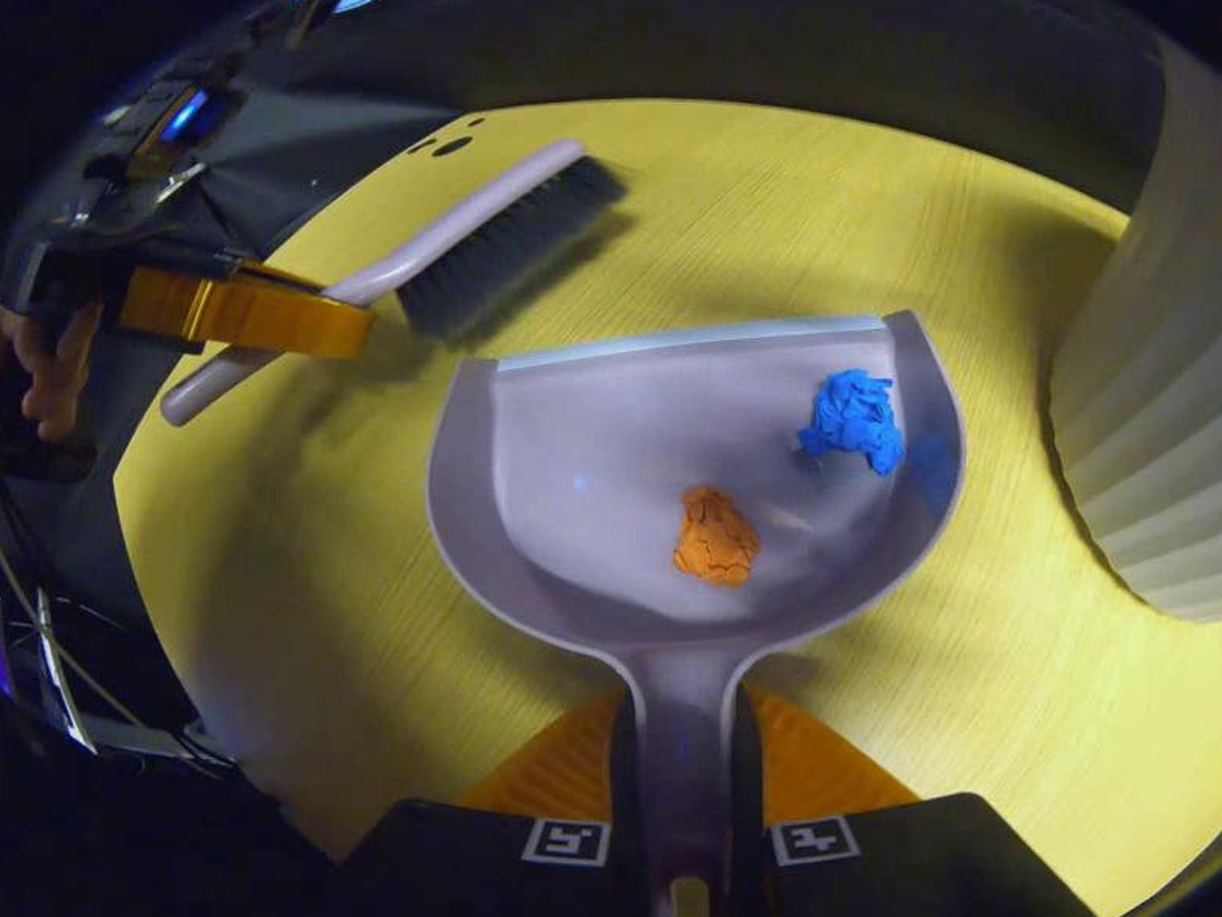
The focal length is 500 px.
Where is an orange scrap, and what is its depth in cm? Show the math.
Pixel: (717, 537)
Edges: (679, 530), (759, 545)
Apparent size = sqrt((759 - 679)^2 + (545 - 530)^2) = 81 px
Actual size ≈ 2.8 cm
Depth = focal length * actual size / apparent size = 500 * 2.8 / 81 = 17.3 cm
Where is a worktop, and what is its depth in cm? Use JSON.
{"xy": [1014, 686], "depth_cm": 13.7}
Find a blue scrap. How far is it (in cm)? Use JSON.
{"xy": [853, 418], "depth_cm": 17.1}
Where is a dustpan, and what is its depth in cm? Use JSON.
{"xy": [610, 452], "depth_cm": 18.7}
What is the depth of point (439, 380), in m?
0.254
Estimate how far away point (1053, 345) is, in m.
0.185
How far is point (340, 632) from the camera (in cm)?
20.4
